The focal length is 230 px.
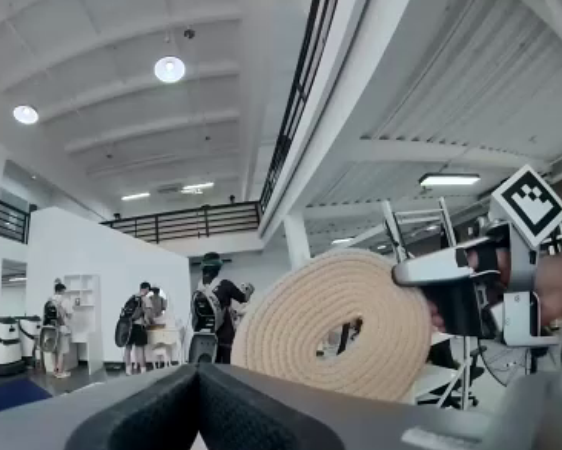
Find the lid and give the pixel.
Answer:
(346, 329)

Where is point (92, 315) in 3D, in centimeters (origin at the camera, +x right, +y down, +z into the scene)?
(-329.5, 164.9, 304.2)

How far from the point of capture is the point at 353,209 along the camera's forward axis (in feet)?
15.15

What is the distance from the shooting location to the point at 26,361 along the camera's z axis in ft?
6.73

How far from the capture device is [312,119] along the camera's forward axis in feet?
7.01

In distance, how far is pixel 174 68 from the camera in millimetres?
3193

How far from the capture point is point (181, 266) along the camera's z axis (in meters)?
4.12

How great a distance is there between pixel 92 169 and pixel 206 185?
427.8 cm

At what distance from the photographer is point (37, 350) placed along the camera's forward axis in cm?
228.0

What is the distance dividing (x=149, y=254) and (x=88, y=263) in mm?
1307

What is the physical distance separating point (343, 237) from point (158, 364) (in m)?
5.61

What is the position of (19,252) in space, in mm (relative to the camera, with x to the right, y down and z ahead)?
(-5430, 465, 2845)

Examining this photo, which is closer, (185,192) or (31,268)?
(31,268)

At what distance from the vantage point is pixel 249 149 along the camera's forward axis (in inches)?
253.42

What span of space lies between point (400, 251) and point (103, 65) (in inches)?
239.51

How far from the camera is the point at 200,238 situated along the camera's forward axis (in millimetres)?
5683

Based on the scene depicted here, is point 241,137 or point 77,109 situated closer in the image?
point 77,109

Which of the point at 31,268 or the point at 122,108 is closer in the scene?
the point at 31,268
